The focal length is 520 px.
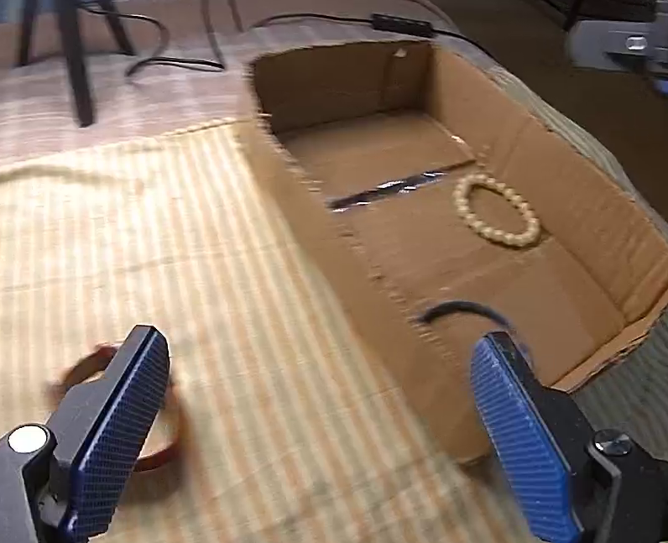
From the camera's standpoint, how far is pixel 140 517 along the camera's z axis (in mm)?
187

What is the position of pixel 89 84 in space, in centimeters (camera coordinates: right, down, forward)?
(-18.6, -13.8, 34.3)

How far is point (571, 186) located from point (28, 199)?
1.125 feet

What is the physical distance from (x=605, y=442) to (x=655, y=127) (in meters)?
1.492

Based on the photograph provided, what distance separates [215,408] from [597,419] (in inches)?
7.79

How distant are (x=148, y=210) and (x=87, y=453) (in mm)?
239

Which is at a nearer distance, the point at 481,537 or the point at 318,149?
the point at 481,537

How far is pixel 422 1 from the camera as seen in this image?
1.982 feet

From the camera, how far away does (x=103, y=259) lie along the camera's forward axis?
26.5cm

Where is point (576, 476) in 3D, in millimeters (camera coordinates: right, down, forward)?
(39, 34, 73)

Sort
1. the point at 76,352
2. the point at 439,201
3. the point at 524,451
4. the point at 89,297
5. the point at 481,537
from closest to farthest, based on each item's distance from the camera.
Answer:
the point at 524,451, the point at 481,537, the point at 76,352, the point at 89,297, the point at 439,201

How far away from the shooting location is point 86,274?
25.6 cm

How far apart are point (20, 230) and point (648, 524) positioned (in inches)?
12.32

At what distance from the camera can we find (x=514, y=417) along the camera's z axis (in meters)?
0.094

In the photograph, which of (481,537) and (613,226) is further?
(613,226)

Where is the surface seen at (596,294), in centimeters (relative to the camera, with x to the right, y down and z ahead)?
(16.4, 1.9, 29.6)

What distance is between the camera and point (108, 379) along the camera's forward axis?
0.302 ft

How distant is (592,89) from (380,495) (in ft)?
4.736

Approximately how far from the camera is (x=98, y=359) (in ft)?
0.693

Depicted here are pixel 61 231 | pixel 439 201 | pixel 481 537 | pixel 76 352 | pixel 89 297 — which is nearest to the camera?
pixel 481 537

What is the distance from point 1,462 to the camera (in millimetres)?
66

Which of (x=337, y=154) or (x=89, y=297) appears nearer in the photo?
(x=89, y=297)

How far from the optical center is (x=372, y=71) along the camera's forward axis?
35.8 cm
